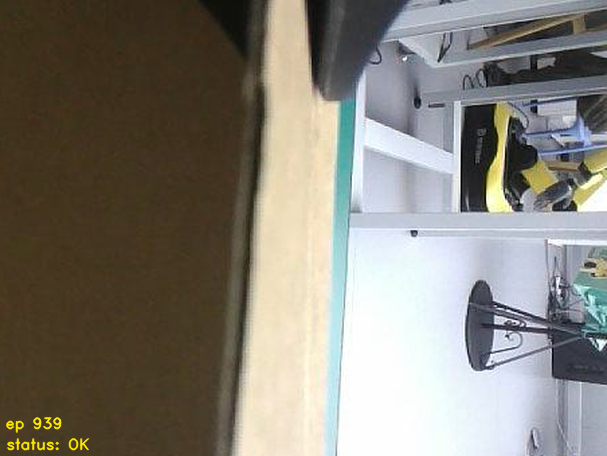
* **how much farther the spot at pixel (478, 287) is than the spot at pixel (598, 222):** 2.0 meters
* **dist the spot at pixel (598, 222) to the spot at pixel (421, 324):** 1.5 meters
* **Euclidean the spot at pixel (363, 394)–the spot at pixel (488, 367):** 1.4 meters
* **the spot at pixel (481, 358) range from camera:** 3.6 meters
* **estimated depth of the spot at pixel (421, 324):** 2.9 meters
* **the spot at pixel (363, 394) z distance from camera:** 2.5 meters
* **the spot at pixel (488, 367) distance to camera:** 3.7 meters
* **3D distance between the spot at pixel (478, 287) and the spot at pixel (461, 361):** 0.4 meters
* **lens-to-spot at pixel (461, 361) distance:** 3.4 meters
